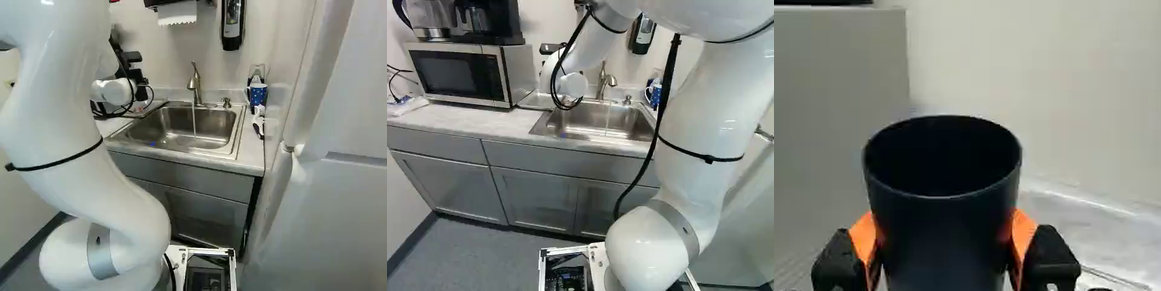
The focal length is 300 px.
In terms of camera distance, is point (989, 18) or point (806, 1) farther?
point (989, 18)

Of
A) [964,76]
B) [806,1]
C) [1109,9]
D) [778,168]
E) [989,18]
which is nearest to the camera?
[778,168]

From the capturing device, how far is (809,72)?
26.4 cm

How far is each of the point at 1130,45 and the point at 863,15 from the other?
29.1cm

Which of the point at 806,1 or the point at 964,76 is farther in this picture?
the point at 964,76

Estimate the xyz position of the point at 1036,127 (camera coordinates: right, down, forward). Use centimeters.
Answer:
(9.3, -2.3, 42.4)

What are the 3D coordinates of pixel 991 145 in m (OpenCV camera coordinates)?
(0.011, 0.001, 0.141)

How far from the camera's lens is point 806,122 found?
0.269m

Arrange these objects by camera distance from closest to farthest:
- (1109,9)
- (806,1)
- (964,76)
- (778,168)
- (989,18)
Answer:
(778,168), (806,1), (1109,9), (989,18), (964,76)

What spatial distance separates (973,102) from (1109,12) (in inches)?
7.82

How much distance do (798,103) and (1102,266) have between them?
42.2 cm

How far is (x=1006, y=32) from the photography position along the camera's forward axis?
399mm

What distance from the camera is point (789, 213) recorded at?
0.879 feet

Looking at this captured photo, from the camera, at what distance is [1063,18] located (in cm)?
36.7

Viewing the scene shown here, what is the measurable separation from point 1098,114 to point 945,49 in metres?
0.226

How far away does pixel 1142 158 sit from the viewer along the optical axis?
15.03 inches

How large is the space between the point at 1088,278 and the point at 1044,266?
334 millimetres

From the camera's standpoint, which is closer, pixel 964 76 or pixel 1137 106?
pixel 1137 106

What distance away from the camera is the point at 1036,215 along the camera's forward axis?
0.439 m

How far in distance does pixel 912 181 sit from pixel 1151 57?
0.318 m

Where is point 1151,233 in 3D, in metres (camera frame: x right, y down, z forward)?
(0.226, 0.109, 0.382)

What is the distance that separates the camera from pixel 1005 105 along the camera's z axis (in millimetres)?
433

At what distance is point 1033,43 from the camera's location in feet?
1.279
